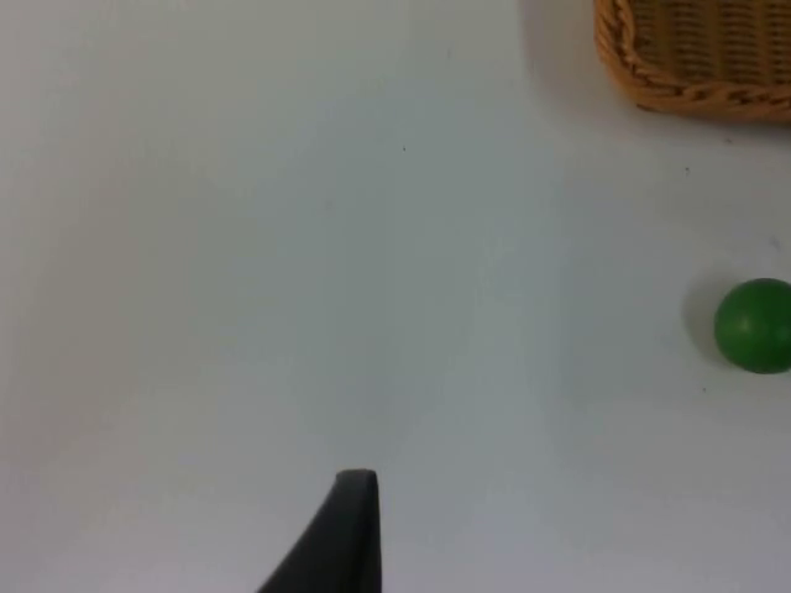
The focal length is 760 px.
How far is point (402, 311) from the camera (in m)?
0.368
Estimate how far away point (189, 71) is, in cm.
39.3
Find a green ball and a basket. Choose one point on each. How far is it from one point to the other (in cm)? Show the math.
Green ball: pixel (754, 324), depth ≈ 34.4 cm
Basket: pixel (692, 63), depth ≈ 40.0 cm
Offset in the image plane ≈ 13.6 cm
Depth offset = 40.0 − 34.4 = 5.6 cm
Straight-line distance = √(offset in the image plane² + depth offset²) = √(13.6² + 5.6²) = 14.7 cm
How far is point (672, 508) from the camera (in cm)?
35.4
